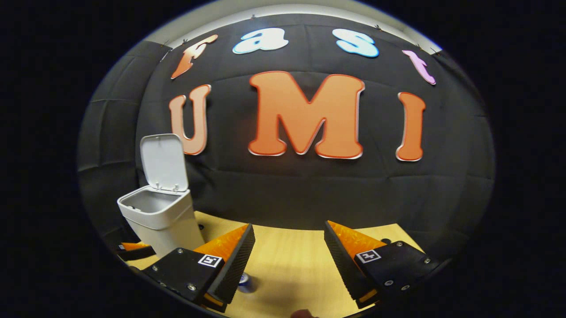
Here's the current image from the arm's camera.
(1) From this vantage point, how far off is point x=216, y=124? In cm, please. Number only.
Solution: 44.8
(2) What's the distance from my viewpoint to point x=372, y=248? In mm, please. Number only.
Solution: 71
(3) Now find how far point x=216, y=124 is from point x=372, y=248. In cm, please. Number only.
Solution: 53.6
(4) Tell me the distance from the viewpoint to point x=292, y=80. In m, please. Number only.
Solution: 0.363
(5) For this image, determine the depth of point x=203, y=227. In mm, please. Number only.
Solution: 517
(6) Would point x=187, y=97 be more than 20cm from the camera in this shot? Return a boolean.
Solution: True
